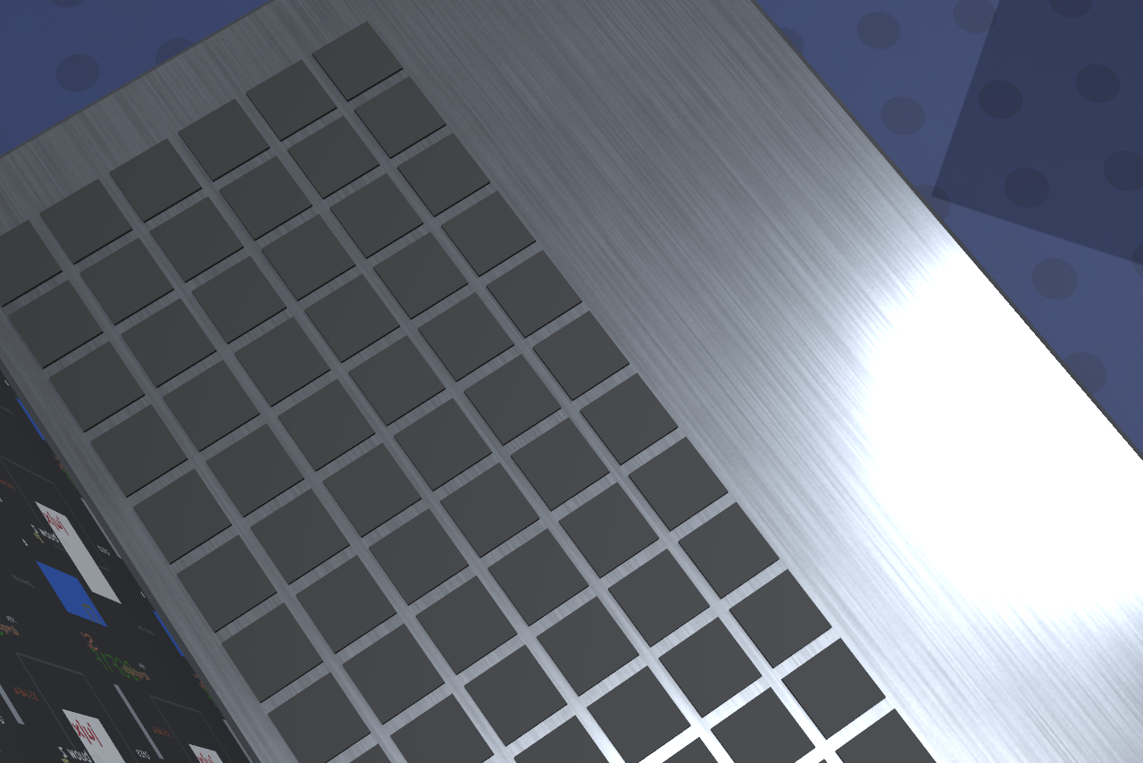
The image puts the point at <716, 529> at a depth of 46.7 centimeters.
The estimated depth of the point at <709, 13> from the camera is 51.8 centimeters.
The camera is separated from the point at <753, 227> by 49.6 centimeters.
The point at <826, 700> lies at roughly 45.2 centimeters from the camera.
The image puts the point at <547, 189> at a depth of 50.0 centimeters.
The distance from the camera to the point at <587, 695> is 45.3 centimeters.
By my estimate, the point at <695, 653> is 45.6 centimeters from the camera.
